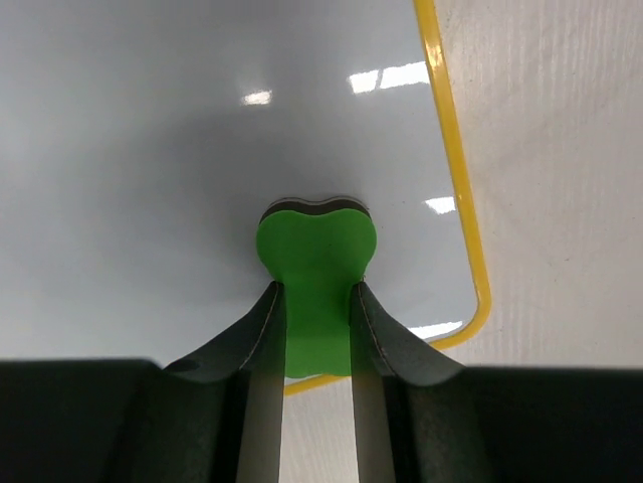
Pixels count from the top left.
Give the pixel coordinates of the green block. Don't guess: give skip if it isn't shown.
316,243
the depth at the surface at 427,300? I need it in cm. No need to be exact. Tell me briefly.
Maybe 17 centimeters.
